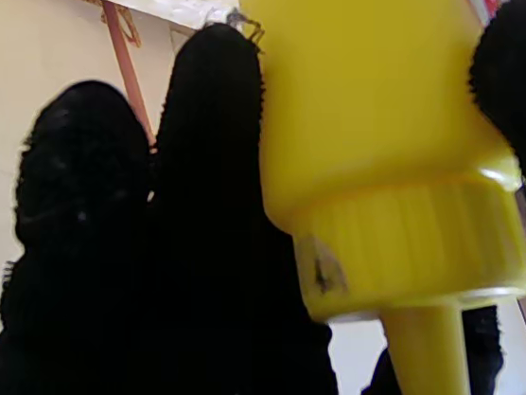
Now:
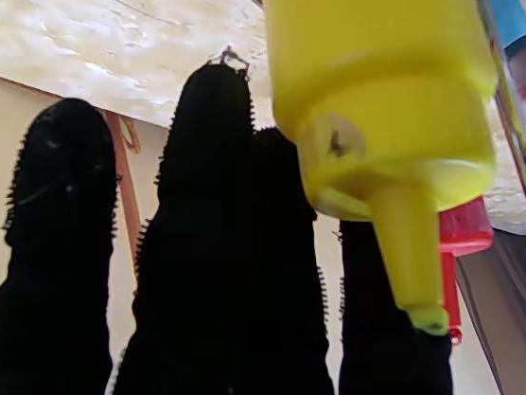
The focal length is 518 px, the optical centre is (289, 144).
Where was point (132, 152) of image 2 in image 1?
[134, 45]
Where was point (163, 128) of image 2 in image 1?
[162, 20]
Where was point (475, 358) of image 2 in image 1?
hidden
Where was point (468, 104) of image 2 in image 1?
moved
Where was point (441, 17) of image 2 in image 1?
moved
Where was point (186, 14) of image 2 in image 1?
out of view
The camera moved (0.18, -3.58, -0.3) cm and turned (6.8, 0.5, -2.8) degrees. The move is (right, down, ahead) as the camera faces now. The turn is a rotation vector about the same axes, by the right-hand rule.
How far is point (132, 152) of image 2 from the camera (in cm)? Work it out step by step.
Match in image 1: (134, 45)
Lens distortion: small
With the camera's turn undone = (134, 45) rotated by (-6.8, -0.5, 2.8) degrees = (135, 100)
Parallax in y = 100 - 152 = -52 px
Pixels from centre = 100 - 144 = -44 px
Depth = (focal length * move down - pixels from centre * move ahead) / parallax = (518 * (-3.58) - (-44) * (-0.3)) / (-52) = (-1854.44 - 13.2) / (-52) = -1867.64 / (-52) = 35.9 cm
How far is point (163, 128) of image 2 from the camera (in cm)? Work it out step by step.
Match in image 1: (162, 20)
Lens distortion: small
With the camera's turn undone = (162, 20) rotated by (-6.8, -0.5, 2.8) degrees = (165, 77)
Parallax in y = 77 - 128 = -51 px
Pixels from centre = 77 - 144 = -67 px
Depth = (focal length * move down - pixels from centre * move ahead) / parallax = (518 * (-3.58) - (-67) * (-0.3)) / (-51) = (-1854.44 - 20.1) / (-51) = -1874.54 / (-51) = 36.8 cm
